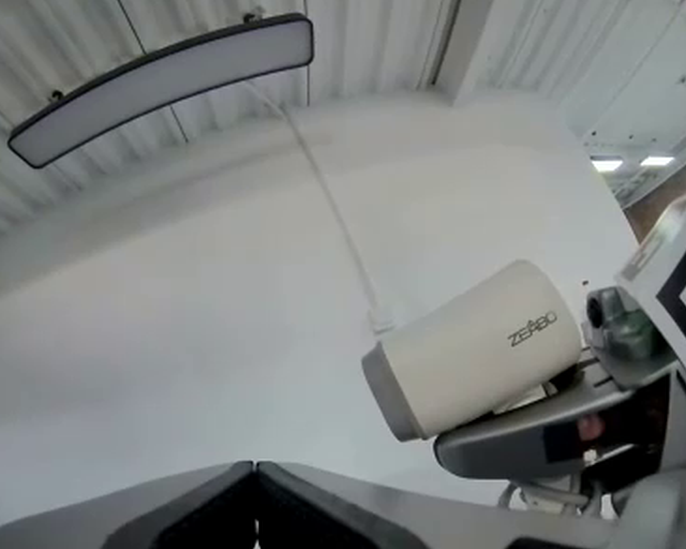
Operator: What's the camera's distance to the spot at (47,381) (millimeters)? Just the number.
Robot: 722
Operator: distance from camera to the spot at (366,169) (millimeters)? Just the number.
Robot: 1311
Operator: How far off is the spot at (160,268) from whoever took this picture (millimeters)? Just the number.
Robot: 994
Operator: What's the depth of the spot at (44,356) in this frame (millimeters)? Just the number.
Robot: 755
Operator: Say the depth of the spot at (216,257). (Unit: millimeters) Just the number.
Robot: 1047
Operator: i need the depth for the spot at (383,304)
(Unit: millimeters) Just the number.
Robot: 1077
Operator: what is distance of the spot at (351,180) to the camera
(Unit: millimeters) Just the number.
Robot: 1275
